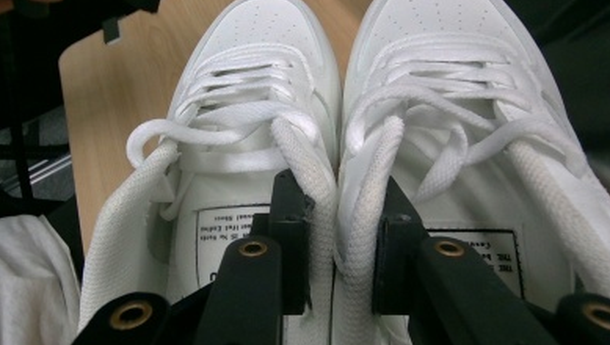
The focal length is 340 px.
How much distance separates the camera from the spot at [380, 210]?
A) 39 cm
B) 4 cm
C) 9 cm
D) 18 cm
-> C
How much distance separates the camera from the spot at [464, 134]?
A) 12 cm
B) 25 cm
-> A
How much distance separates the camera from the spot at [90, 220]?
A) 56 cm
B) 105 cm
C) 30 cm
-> C
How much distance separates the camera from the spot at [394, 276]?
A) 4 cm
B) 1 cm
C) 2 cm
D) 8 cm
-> D
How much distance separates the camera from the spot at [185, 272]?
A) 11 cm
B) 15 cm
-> B
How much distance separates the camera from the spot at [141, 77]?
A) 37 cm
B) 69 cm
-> A
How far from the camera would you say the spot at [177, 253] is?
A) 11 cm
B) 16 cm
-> B
